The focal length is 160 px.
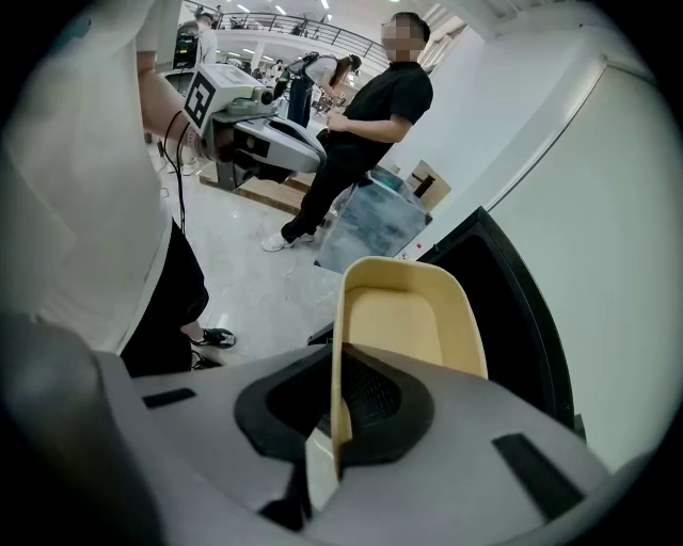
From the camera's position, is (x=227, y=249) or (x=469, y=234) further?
(x=227, y=249)

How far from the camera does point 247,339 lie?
79.6 centimetres

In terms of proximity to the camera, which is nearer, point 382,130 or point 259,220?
point 382,130

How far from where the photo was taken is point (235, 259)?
3.318 feet

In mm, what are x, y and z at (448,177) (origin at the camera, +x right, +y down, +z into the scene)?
(698, -588, 852)

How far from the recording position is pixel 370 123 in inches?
21.92

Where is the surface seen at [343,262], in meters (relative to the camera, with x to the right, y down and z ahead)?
(0.014, -0.039, 1.251)

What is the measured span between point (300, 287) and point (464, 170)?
4.326 ft

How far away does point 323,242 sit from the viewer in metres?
1.168

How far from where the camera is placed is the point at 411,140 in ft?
4.719

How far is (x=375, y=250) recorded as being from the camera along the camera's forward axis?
1.132 m

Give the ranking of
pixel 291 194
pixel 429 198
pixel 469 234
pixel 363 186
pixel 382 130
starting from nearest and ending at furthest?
1. pixel 469 234
2. pixel 382 130
3. pixel 363 186
4. pixel 429 198
5. pixel 291 194

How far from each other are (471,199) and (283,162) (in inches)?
41.40

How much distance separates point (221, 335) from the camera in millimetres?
703

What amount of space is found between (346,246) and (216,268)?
904 millimetres

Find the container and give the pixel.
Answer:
[406, 319]

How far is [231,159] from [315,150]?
0.349 ft

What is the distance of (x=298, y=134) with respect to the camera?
157mm
